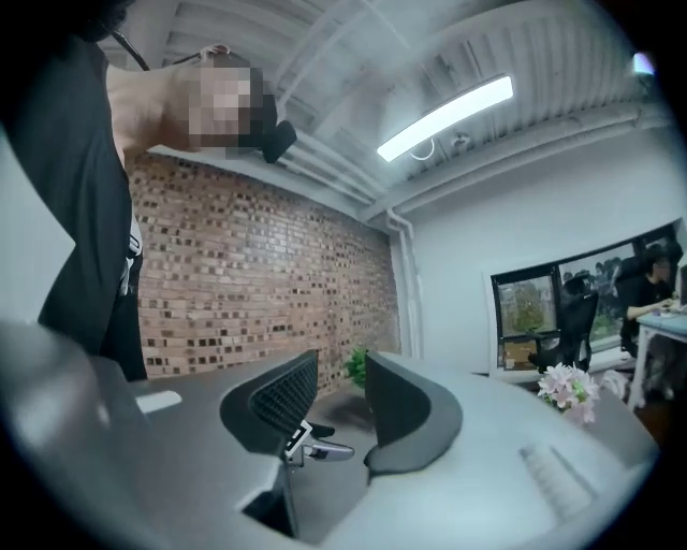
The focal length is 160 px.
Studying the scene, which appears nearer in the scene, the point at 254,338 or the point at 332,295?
the point at 254,338

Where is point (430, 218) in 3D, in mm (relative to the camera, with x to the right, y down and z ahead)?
(1353, -799, 2234)

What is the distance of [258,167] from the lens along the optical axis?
1364 mm

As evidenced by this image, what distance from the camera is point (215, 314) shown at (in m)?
0.937

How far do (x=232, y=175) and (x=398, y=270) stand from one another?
252.5cm

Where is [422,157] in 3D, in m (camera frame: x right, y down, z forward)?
(1.063, -1.503, 1.767)

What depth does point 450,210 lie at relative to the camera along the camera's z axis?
2.024 metres

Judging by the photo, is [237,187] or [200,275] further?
[237,187]

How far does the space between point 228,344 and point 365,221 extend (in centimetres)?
219.6

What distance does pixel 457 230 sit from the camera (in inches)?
76.55

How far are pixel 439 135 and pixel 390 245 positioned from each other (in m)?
1.792

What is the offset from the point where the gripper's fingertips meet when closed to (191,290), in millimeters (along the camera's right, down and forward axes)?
(-995, 77, 748)

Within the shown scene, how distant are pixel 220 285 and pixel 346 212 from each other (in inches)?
67.55

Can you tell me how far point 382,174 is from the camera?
2130mm

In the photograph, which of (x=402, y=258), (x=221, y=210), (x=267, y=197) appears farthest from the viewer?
(x=402, y=258)

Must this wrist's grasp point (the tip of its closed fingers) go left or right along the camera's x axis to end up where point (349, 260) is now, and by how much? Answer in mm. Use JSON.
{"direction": "right", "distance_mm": 98}

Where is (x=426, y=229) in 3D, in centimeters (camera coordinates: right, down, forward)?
(128.6, -63.5, 227.1)

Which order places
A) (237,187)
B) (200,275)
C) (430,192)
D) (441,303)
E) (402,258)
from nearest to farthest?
(200,275) → (237,187) → (430,192) → (441,303) → (402,258)

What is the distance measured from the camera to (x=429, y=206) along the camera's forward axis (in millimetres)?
2255

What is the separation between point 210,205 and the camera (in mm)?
1022

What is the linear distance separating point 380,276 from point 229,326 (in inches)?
76.83

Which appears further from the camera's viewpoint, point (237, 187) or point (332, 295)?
point (332, 295)

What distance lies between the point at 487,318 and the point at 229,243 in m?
2.809

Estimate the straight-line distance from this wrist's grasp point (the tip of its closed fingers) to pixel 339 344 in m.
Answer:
1.663

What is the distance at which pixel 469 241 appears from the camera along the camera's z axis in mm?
1823

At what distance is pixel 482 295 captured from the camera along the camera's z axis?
1.650m

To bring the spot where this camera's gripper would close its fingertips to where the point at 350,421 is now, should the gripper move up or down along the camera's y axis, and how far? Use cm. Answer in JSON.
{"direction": "down", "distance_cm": 53.8}
